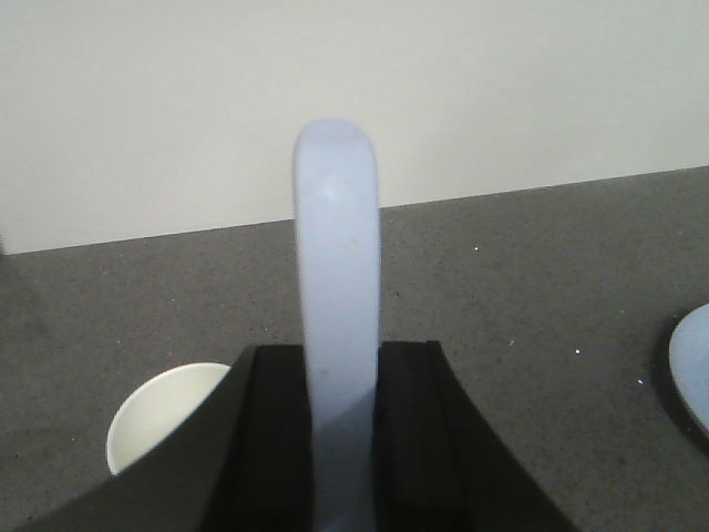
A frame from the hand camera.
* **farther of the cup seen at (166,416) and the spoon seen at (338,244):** cup
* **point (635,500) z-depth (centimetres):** 38.9
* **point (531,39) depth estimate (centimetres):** 64.0
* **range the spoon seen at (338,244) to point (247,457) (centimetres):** 3.3
